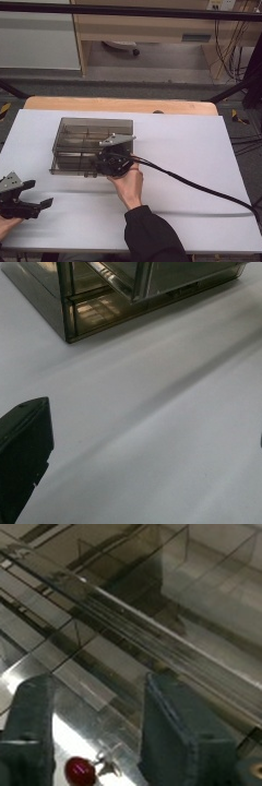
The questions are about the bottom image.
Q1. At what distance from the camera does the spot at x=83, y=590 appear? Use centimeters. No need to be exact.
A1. It's roughly 14 centimeters from the lens.

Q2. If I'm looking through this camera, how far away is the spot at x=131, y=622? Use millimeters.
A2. That's 135 millimeters.

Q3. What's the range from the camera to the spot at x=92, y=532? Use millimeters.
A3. It's roughly 227 millimeters from the lens.

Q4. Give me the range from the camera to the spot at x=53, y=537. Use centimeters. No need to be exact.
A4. Looks like 21 centimeters.

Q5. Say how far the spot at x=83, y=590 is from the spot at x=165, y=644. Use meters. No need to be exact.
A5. About 0.04 meters apart.

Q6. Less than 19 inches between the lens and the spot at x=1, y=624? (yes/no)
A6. Yes.

